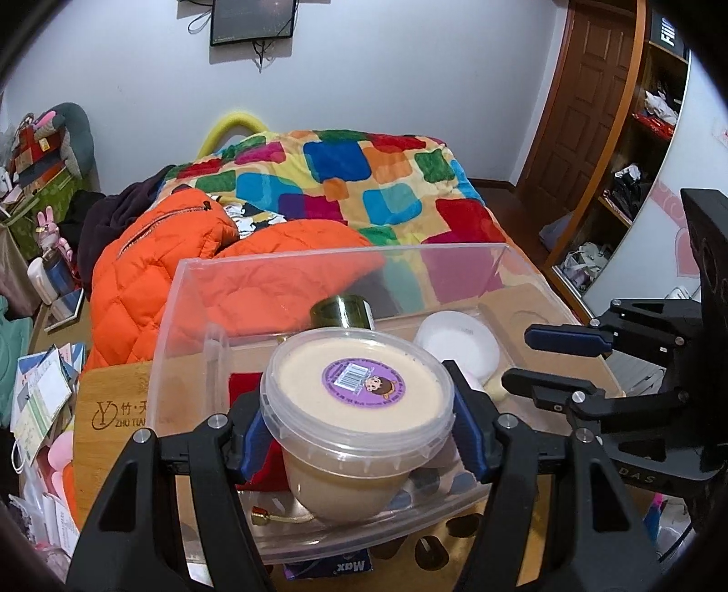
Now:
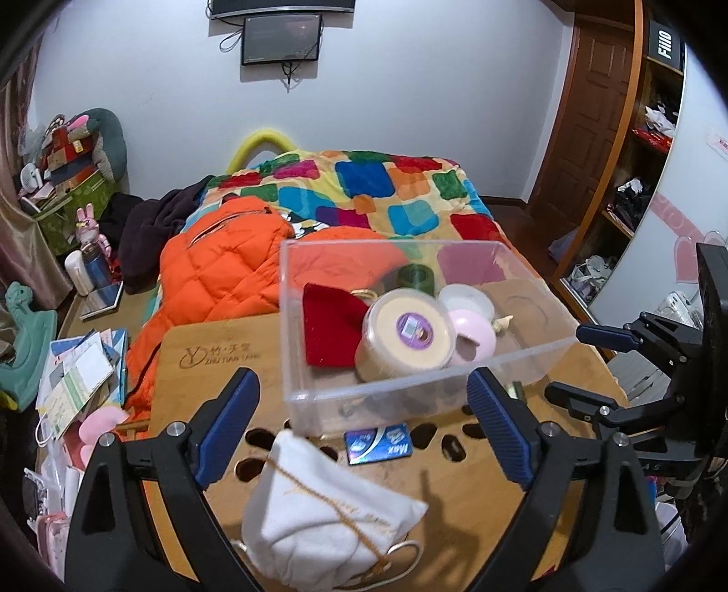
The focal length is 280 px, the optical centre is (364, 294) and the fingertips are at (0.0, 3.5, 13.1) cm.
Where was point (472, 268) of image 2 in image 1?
[469, 277]
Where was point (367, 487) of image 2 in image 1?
out of view
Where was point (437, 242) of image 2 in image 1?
[416, 244]
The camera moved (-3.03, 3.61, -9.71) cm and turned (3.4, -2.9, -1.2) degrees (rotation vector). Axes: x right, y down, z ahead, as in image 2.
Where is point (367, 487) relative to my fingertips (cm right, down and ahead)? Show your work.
Match in image 1: out of view, so can't triangulate
Depth by eye ≈ 14.4 cm
Right of the camera ≈ 0.2 cm
Down from the camera ≈ 12.1 cm
Offset = (right, down, depth) - fingertips = (0.2, 12.1, 14.4) - (0.0, 3.5, 13.1) = (0.2, 8.6, 1.3) cm
Would the fingertips close on that exact spot? no
